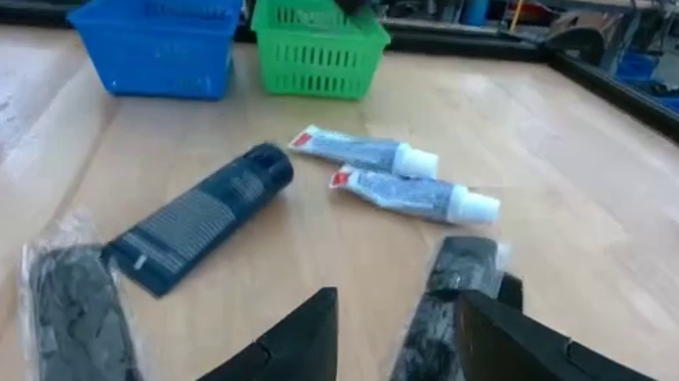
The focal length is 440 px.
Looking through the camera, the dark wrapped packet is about 187 millimeters away.
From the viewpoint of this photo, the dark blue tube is 212 millimeters away.
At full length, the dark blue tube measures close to 102 millimeters.
